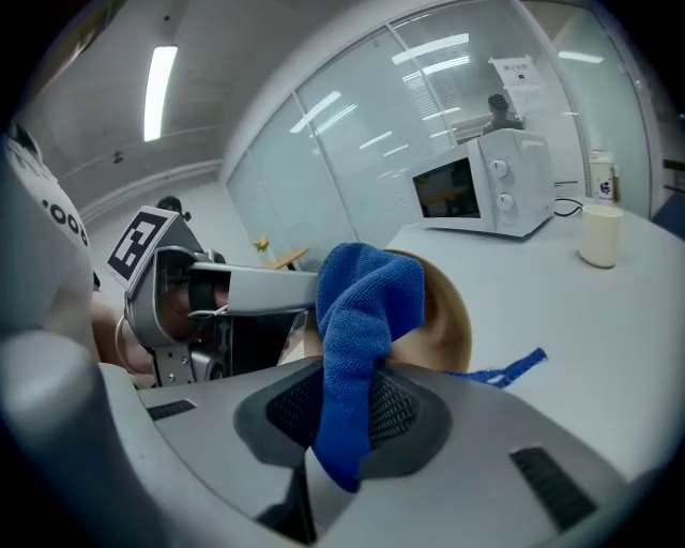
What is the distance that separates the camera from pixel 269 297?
94 mm

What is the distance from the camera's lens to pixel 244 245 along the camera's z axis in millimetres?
2720

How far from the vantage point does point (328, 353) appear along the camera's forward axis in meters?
0.079

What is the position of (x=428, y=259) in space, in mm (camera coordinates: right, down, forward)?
(210, -43, 386)

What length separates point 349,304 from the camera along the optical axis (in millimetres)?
82

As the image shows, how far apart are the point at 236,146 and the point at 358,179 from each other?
7.088ft

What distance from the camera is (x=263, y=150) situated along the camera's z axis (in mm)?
1628

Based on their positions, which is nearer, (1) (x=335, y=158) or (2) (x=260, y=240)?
(1) (x=335, y=158)

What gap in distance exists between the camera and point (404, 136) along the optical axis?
3.173 ft

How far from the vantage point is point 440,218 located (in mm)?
504

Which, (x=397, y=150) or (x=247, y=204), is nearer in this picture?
(x=397, y=150)

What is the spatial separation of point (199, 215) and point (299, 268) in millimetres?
2059

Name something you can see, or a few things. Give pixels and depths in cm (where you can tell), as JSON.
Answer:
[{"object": "soft cloth", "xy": [364, 289], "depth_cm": 8.2}, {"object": "bowl", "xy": [446, 322]}]

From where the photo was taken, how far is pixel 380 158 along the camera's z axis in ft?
3.761

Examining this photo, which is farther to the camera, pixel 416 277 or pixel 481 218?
pixel 481 218

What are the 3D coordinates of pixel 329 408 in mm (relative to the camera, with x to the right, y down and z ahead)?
(-10, 77, 79)

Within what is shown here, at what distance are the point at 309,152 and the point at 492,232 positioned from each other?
172.7cm

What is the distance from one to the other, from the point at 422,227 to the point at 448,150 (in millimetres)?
371
